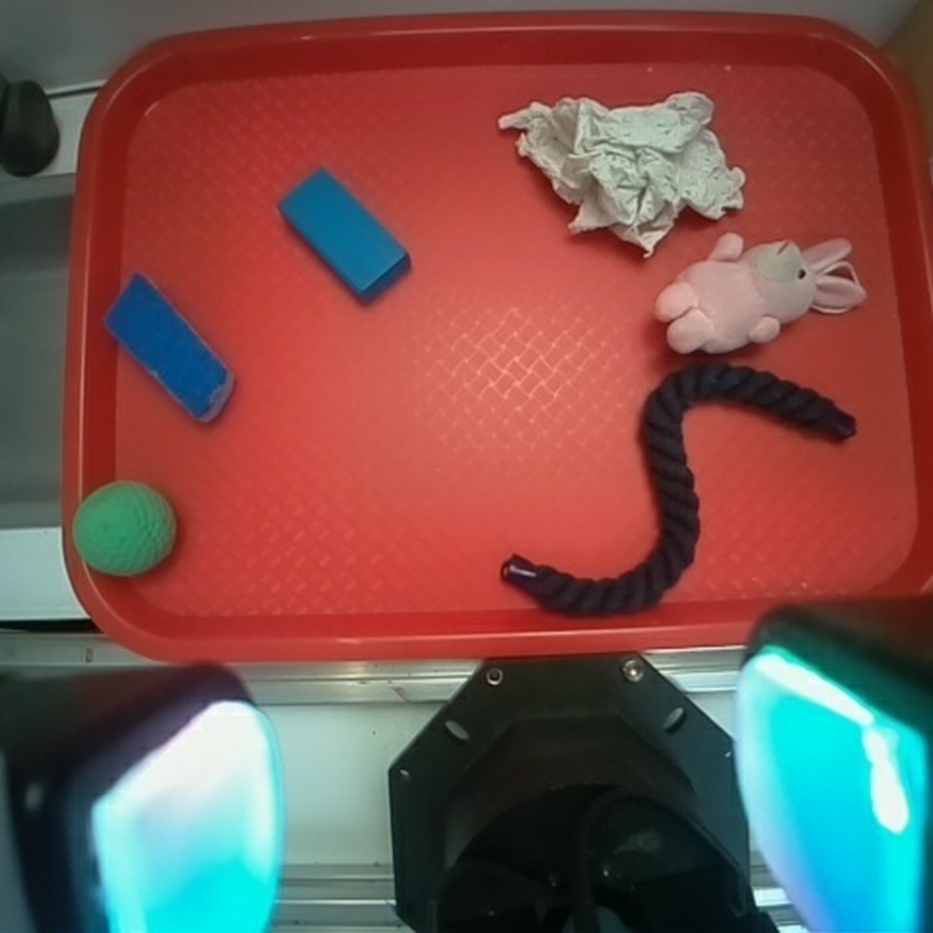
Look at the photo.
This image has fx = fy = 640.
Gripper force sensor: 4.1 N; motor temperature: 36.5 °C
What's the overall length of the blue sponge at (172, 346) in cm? 6.9 centimetres
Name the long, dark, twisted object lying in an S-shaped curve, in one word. Rope
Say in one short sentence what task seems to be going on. A robot seems to be about to pick up assorted objects from a tray.
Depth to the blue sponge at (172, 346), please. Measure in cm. 28.0 centimetres
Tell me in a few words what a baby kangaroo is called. It's called a joey.
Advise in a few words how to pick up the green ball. Grip around its middle so it can't roll.
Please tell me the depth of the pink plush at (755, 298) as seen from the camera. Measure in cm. 27.0 centimetres
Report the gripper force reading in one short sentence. The gripper force reading is 4.1 N.
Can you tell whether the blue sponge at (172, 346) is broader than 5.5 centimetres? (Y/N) N
